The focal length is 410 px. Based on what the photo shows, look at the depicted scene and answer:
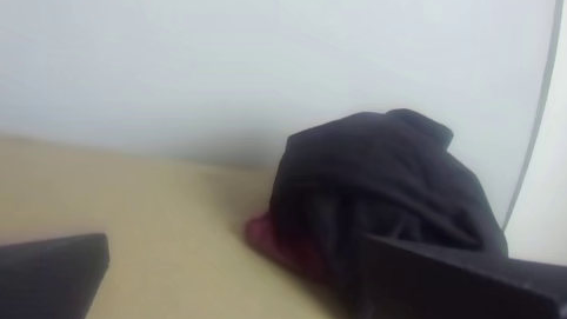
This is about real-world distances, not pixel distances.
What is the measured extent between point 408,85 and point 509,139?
0.846ft

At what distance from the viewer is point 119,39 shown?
0.611m

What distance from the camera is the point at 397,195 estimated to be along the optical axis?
0.319 metres

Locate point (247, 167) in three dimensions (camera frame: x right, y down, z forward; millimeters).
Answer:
(-62, 14, 705)

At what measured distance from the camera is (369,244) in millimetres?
107

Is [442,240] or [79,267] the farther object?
[442,240]

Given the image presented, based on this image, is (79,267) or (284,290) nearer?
(79,267)

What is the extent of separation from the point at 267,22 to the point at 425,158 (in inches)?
14.49

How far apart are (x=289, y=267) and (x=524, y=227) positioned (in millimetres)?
695

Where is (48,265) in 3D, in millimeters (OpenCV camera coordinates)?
(-47, 22, 70)

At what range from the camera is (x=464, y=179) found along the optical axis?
36.7cm

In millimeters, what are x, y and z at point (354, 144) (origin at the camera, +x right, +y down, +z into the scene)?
(67, -14, 379)

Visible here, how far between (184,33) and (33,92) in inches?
12.05

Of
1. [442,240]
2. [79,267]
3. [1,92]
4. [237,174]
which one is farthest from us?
[1,92]

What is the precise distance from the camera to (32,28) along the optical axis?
58.8 centimetres

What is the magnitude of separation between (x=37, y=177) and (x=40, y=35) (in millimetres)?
314

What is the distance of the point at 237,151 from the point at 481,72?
470mm

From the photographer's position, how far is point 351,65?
654 millimetres

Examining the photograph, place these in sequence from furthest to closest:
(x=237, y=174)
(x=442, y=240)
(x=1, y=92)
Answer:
(x=1, y=92), (x=237, y=174), (x=442, y=240)

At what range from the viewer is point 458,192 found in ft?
1.118

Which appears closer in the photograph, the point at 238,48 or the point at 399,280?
the point at 399,280

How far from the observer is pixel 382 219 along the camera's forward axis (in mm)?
316

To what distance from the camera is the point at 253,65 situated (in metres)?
0.644
